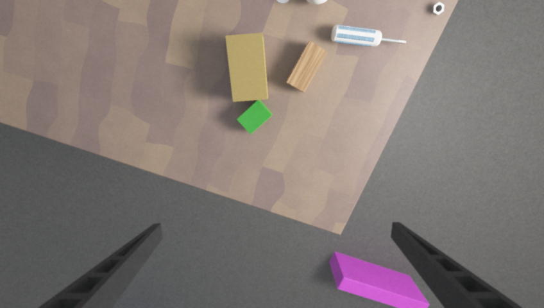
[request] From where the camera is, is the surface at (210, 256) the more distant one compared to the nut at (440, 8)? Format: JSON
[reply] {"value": true}
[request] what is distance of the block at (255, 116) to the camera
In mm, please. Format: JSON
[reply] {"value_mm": 353}
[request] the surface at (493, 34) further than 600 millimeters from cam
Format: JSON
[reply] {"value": true}
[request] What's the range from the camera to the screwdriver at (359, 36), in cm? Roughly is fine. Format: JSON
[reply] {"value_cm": 33}
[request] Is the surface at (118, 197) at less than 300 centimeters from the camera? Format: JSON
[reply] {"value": true}
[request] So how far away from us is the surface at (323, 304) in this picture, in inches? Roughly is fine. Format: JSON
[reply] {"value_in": 63}
